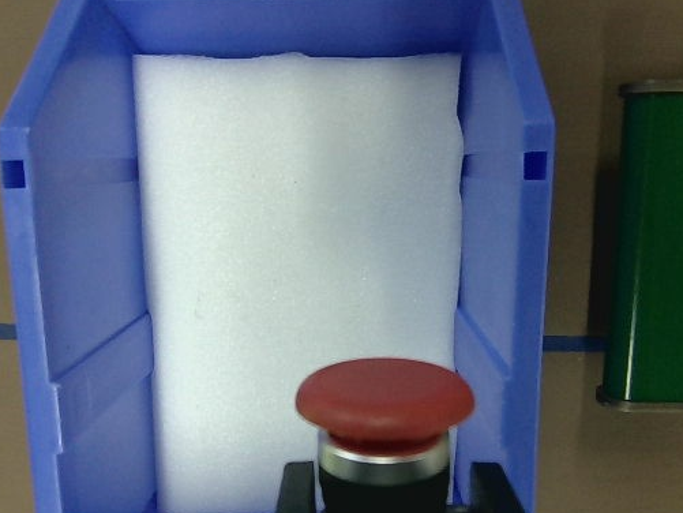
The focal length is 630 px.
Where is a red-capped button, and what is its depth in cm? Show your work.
Position in the image: (393, 404)
Endpoints: (296, 400), (472, 407)
Size in the image = sqrt((472 - 296)^2 + (407 - 400)^2) = 176 px
Physical size: about 4.1 cm
Depth = focal length * physical size / size in the image = 630 * 4.1 / 176 = 14.7 cm
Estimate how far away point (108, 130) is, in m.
0.30
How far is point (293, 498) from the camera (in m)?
0.14
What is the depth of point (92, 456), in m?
0.28
